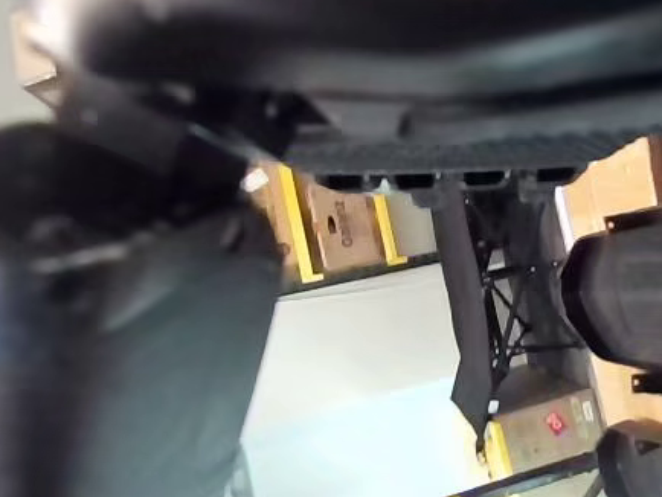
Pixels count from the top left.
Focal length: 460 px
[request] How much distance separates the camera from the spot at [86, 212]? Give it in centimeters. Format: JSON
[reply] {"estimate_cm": 5.7}
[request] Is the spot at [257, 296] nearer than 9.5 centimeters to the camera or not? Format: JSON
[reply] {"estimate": true}
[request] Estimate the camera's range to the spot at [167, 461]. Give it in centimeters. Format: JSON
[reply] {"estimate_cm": 6.7}
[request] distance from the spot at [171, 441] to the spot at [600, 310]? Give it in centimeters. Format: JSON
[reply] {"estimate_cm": 42.5}
